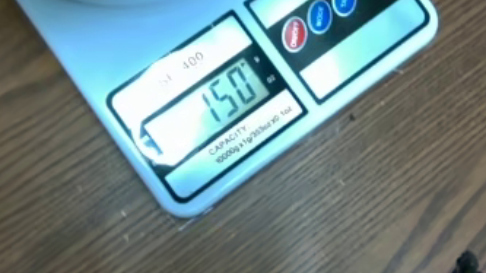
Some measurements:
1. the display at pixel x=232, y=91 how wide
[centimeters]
2.1
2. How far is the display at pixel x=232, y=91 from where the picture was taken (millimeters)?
204
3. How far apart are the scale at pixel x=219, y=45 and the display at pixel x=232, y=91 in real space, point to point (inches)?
0.8
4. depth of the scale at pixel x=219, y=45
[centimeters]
20.6
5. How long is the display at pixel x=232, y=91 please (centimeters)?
5.4
